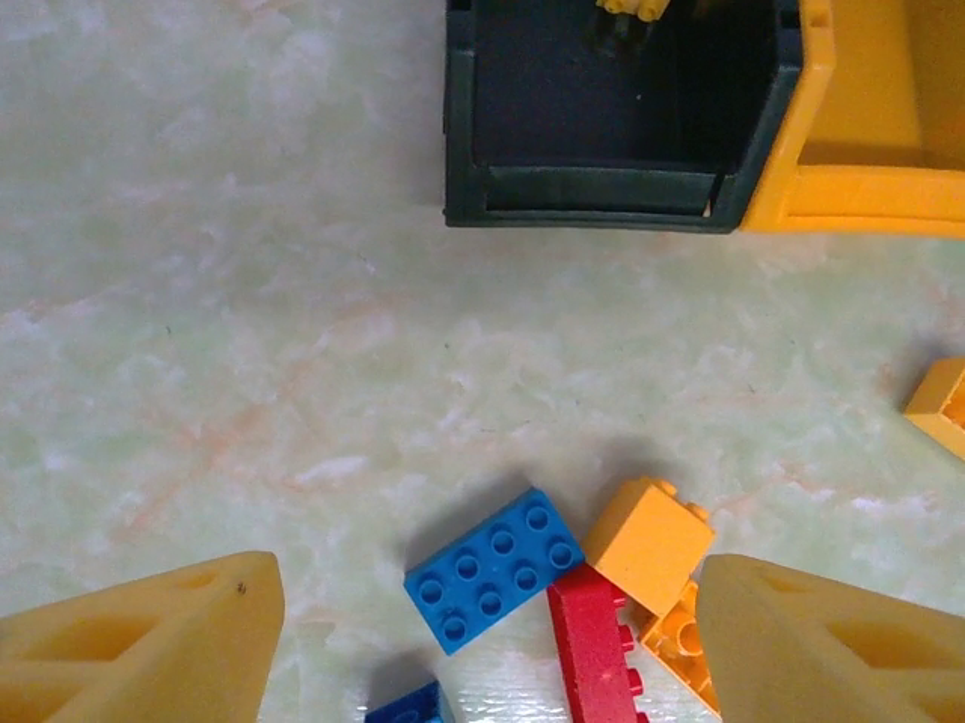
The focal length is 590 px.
**Question:** How far should the jaws open to grab the orange lego at pixel 649,539, in millimeters? Reply in plain English.
**Answer:** A grasp on the orange lego at pixel 649,539 requires a jaw opening of about 40 mm.

**Question:** Who's closer to the camera, the orange bin at pixel 882,136 or the loose red lego at pixel 596,648? Reply in plain English.
**Answer:** Looking at the orange bin at pixel 882,136 and the loose red lego at pixel 596,648, what sits nearer the lens is the loose red lego.

**Question:** How far away from the viewer does the tabletop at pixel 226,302 sit, in millimeters? Reply in plain English.
**Answer:** Judging by eye, the tabletop is 248 mm from the camera.

**Question:** What's the 3D distance the black bin at pixel 603,113 to the blue lego at pixel 495,570, in millimeters? Reply in plain English.
**Answer:** The black bin at pixel 603,113 and the blue lego at pixel 495,570 sit about 205 mm from each other.

